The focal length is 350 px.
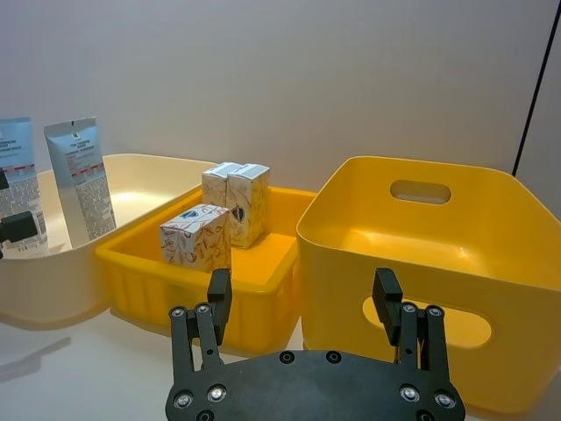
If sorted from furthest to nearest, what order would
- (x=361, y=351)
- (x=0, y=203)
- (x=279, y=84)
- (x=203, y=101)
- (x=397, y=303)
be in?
(x=203, y=101)
(x=279, y=84)
(x=0, y=203)
(x=361, y=351)
(x=397, y=303)

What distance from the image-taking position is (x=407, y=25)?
0.419 m

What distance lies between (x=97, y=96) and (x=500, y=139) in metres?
0.647

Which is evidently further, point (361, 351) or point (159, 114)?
point (159, 114)

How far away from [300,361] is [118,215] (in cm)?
52.4

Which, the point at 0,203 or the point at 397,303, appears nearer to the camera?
the point at 397,303

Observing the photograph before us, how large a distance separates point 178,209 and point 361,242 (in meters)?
0.254

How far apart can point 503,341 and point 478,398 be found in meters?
0.060

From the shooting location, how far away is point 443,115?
17.29 inches

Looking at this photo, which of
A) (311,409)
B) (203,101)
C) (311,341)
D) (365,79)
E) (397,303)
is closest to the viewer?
(311,409)

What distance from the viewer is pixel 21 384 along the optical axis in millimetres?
266

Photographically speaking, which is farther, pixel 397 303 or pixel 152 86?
pixel 152 86

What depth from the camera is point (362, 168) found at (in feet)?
1.607

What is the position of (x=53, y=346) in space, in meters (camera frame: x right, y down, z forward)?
(-0.201, 0.120, 0.301)

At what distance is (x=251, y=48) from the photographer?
495mm

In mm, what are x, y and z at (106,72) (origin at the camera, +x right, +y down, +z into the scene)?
(-305, -241, 594)

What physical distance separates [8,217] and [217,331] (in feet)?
1.053

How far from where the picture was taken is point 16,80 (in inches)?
26.58

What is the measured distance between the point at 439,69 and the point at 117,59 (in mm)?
503

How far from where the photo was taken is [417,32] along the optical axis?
41.8 centimetres

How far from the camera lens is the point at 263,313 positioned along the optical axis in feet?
0.902

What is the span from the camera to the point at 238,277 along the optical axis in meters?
0.405

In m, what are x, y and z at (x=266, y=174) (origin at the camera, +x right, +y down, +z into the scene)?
(-0.021, -0.049, 0.462)
